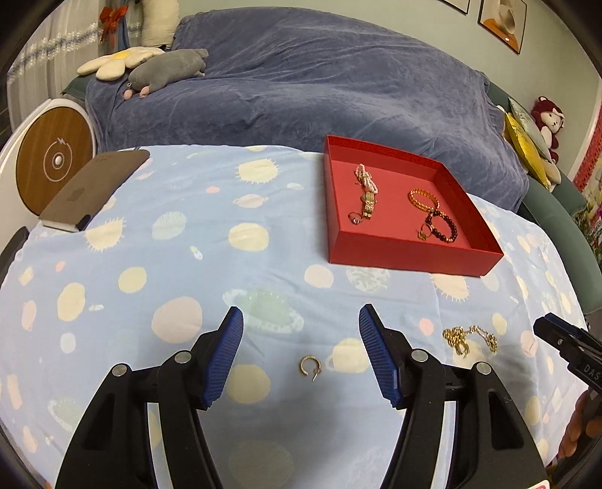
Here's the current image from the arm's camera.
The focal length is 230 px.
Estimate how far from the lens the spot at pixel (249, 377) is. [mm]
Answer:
I'd say 159 millimeters.
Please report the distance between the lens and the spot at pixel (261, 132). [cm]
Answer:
About 74 centimeters from the camera.
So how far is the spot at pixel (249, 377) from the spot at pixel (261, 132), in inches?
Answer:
Estimated: 31 inches.
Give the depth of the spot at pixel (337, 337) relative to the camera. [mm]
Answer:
Approximately 192 millimeters.
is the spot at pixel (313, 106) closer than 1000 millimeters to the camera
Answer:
Yep.
